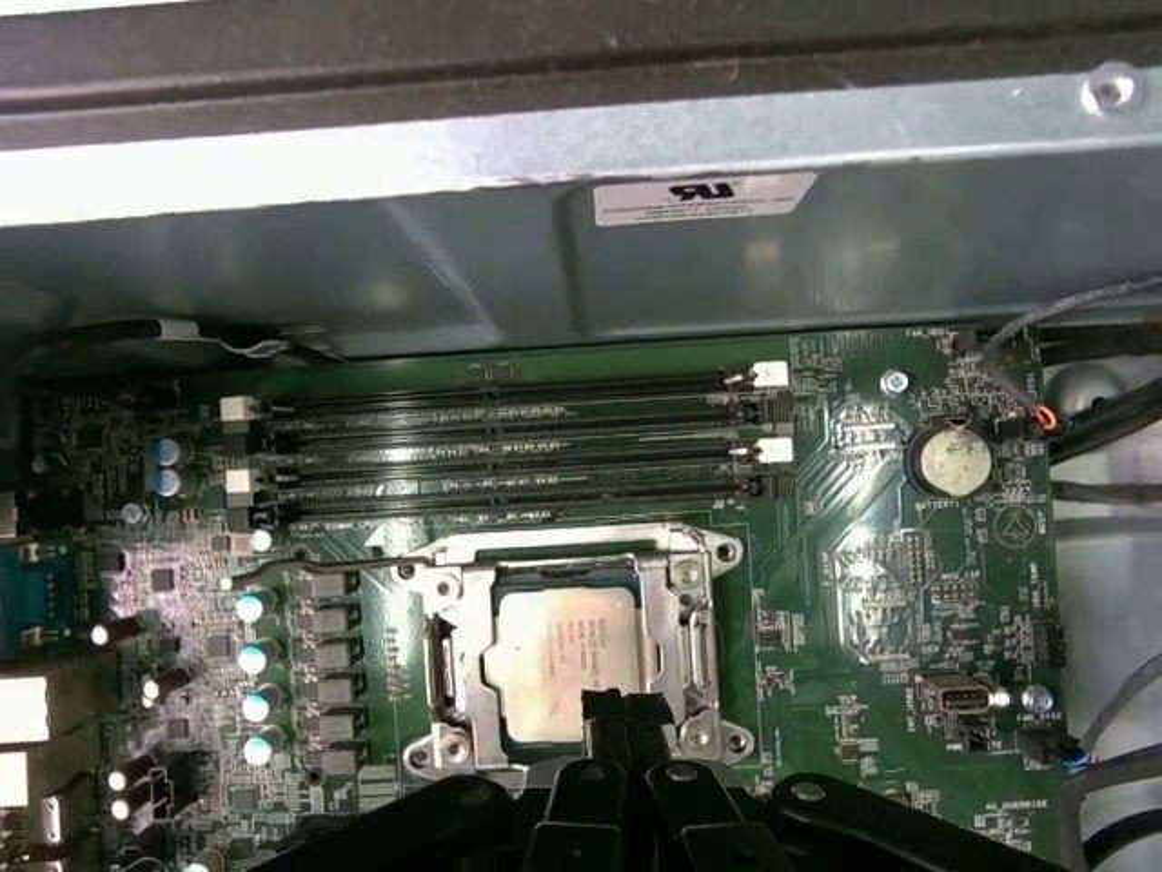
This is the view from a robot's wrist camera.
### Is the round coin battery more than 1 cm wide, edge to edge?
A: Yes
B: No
A

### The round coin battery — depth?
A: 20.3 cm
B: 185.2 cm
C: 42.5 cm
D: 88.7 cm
A

